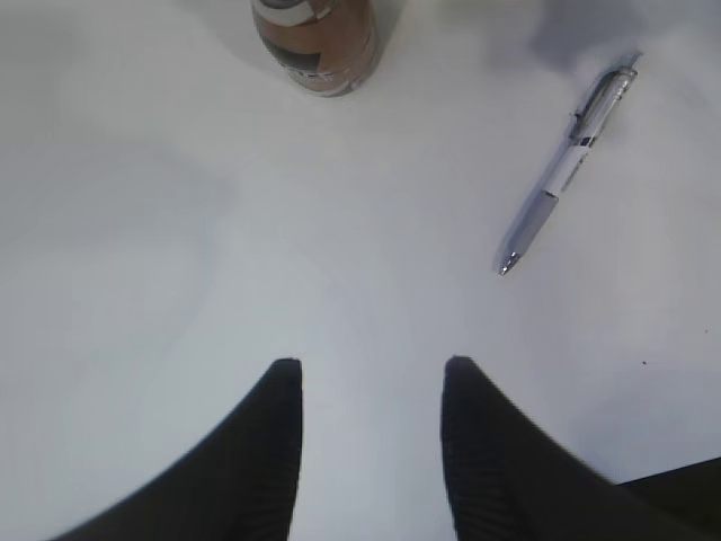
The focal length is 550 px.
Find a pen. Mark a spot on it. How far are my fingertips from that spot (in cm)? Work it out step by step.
Where the fingertips would meet: pixel (371, 398), depth ≈ 12.0 cm
Pen: pixel (612, 87), depth ≈ 32.1 cm
Forward = object depth − fingertip depth = 32.1 − 12.0 = 20.1 cm
Right of the fingertips ≈ 14.2 cm
Down from the fingertips ≈ -12.6 cm
Straight-line distance = √(forward² + right² + down²) = √(20.1² + 14.2² + (-12.6)²) = 27.6 cm
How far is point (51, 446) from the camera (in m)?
0.381
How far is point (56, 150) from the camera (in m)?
0.362
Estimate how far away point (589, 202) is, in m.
0.336
